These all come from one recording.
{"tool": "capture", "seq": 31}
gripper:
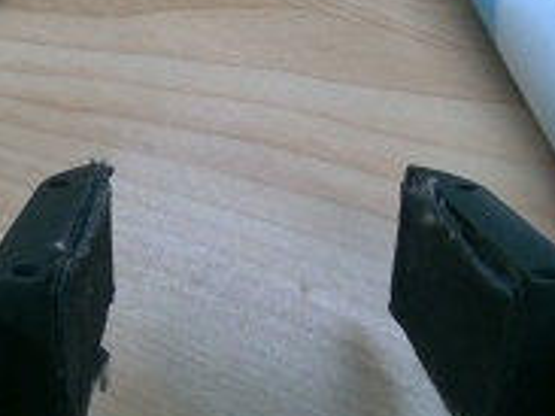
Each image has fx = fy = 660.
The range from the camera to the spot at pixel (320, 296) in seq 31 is 12.7 cm.
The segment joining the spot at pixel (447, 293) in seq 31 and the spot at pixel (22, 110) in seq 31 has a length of 10.5 cm.
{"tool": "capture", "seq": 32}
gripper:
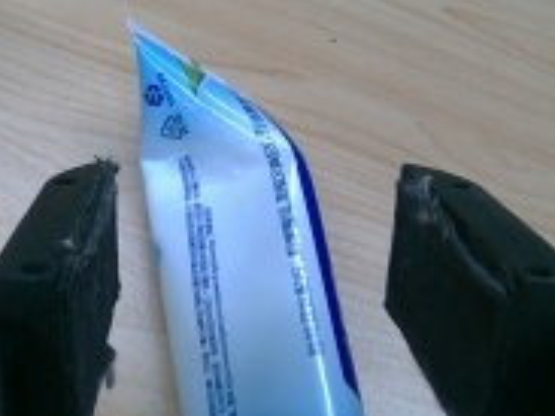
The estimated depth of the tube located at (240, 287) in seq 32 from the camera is 16.0 cm.
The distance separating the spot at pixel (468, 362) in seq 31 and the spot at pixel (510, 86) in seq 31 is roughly 9.2 cm.
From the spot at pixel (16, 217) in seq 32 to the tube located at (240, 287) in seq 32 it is 7.8 cm.
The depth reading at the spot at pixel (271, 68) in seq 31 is 15.7 cm.
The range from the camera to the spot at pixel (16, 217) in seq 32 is 19.2 cm.
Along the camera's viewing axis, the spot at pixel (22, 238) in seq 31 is 7.7 cm out.
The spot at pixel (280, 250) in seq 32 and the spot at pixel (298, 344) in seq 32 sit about 2.4 cm from each other.
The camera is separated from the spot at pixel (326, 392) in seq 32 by 14.5 cm.
